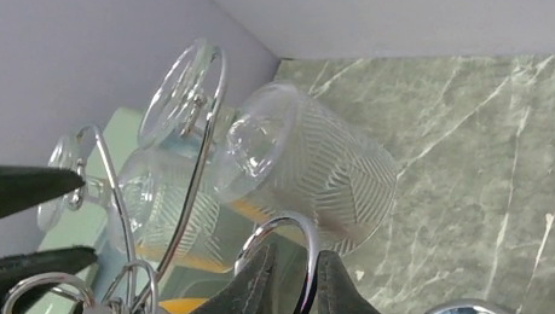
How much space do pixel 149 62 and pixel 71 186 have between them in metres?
0.543

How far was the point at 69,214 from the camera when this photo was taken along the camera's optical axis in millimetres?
608

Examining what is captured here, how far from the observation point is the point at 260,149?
23.1cm

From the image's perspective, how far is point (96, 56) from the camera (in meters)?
0.729

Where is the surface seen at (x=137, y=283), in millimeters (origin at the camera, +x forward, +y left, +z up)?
(237, 63, -57)

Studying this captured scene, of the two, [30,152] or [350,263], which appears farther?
[30,152]

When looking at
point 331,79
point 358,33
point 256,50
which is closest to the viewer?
point 358,33

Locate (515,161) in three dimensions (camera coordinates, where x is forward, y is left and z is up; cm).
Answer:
(48.1, -22.6, -0.4)

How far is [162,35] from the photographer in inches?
30.63

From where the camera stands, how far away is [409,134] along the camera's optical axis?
1.951 ft

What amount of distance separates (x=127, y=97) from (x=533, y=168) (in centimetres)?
54.1

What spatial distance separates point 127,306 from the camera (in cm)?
22.5

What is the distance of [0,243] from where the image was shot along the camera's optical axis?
68.5 cm

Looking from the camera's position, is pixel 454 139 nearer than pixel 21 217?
Yes

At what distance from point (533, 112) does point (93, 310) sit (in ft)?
1.418

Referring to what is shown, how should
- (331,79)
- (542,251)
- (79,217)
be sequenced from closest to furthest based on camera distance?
(542,251) < (79,217) < (331,79)

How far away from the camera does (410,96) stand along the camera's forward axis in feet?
2.027

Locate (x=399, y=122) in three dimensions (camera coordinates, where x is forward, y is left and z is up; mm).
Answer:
(613, -144, 40)

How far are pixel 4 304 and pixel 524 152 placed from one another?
43.5 centimetres

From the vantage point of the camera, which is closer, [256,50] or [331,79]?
[331,79]

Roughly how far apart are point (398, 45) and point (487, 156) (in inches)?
7.95

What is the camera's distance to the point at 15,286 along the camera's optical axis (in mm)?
220

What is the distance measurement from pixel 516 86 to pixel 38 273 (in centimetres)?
46.5
